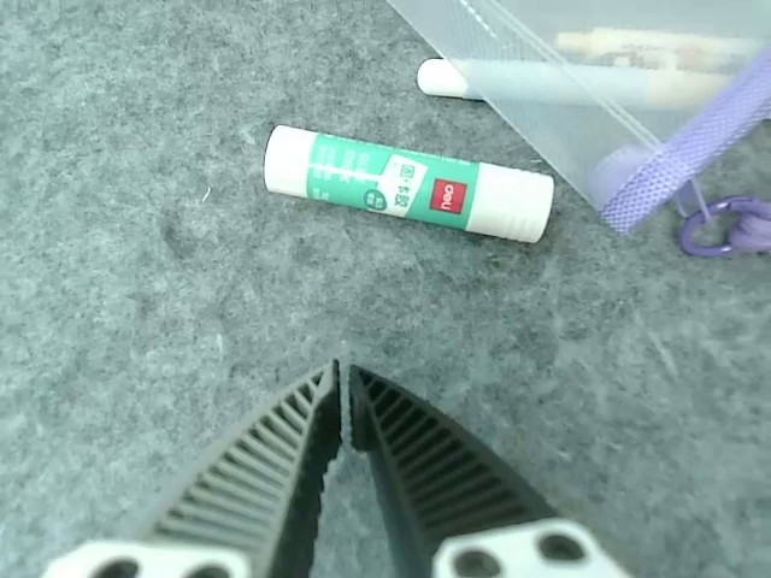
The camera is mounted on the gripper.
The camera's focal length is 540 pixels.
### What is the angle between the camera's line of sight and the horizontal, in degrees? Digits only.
72

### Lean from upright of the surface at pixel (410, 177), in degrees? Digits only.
74

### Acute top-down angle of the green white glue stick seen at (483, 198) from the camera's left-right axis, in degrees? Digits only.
11

